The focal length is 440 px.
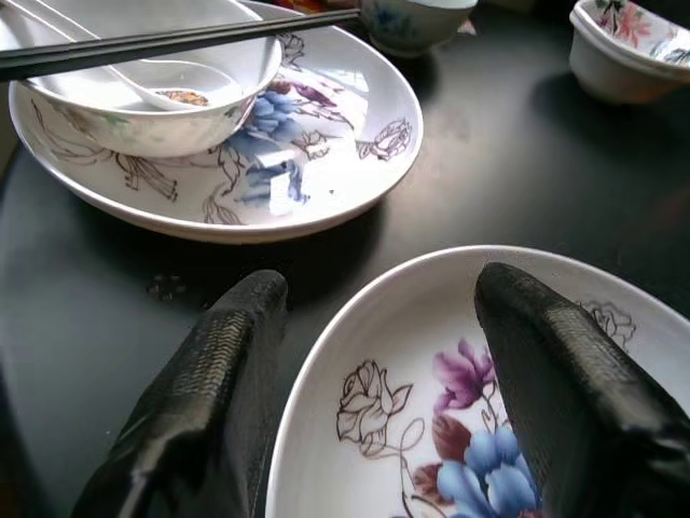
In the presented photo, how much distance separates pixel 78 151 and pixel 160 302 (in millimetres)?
85

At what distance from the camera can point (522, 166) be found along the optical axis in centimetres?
31.1

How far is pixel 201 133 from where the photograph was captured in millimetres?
205

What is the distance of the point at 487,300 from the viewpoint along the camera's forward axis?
9.8 cm

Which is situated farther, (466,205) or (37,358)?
(466,205)

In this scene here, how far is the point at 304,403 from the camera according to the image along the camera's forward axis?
0.141m

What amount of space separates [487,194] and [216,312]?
0.241 m

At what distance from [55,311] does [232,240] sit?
7.8 centimetres

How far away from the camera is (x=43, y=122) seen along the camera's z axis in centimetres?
20.1

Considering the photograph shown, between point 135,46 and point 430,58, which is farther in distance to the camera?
point 430,58

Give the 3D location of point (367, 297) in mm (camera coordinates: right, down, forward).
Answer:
(9, 16, 163)

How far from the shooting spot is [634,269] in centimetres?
26.5

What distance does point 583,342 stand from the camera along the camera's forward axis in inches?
2.59

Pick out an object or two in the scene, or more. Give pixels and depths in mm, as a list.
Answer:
- spoon (163, 77): 252 mm

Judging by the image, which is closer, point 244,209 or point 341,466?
point 341,466

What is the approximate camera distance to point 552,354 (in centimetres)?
6.8

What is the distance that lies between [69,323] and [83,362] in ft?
0.063

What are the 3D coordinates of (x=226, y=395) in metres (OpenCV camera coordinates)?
(-0.016, 0.019, 0.060)
